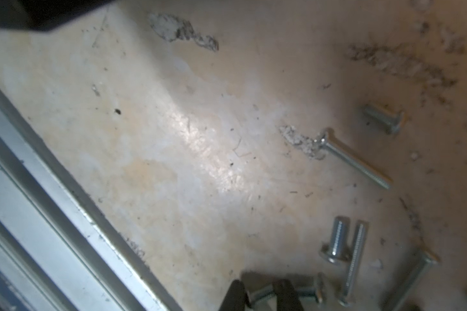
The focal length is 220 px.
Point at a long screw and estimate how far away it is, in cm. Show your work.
Position in the image: (344, 296)
Edge pixels: (343, 305), (360, 220)
Span in the image = √((360 − 343)² + (305 − 220)²) = 87 px
Actual span ≈ 3.6 cm
Distance from the camera = focal length × actual span ÷ span in the image = 220 × 3.6 ÷ 87 = 9.1 cm
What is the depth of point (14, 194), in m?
0.103
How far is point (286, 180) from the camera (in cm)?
8.8
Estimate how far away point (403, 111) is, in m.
0.078
